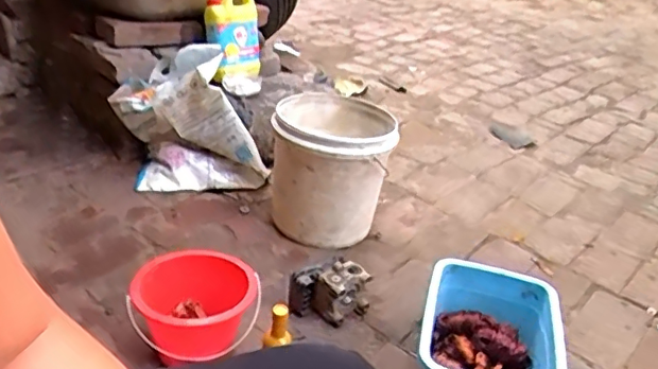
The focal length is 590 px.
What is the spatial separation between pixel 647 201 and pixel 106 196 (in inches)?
54.46

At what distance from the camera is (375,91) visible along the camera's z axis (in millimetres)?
2268

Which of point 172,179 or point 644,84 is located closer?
point 172,179

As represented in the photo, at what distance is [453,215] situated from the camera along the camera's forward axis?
5.126 ft

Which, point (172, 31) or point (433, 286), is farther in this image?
point (172, 31)

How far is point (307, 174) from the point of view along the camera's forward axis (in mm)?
1203

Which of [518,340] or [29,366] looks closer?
[29,366]

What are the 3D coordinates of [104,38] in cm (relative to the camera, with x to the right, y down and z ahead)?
(-54.1, -35.2, 142.8)

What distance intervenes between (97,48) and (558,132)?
153.8 centimetres

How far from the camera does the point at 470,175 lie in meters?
1.70

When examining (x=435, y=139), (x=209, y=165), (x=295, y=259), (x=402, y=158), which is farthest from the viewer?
(x=435, y=139)

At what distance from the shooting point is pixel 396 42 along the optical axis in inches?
109.90

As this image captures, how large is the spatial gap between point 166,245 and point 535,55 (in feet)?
6.84

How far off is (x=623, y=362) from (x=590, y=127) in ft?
3.87

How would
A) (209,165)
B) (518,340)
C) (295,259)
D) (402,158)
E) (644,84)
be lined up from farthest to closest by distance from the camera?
(644,84), (402,158), (209,165), (295,259), (518,340)

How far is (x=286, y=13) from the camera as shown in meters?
2.14

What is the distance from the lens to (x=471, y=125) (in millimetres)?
2064

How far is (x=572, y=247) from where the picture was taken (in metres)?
1.36

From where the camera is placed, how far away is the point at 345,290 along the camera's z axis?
1.06 meters

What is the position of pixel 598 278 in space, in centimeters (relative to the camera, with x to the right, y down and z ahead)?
(57.4, 20.1, 126.4)

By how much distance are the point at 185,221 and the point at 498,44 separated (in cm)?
197.0

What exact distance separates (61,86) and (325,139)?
85.3cm

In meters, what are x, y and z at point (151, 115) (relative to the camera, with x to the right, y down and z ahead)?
(-0.412, -0.161, 1.371)
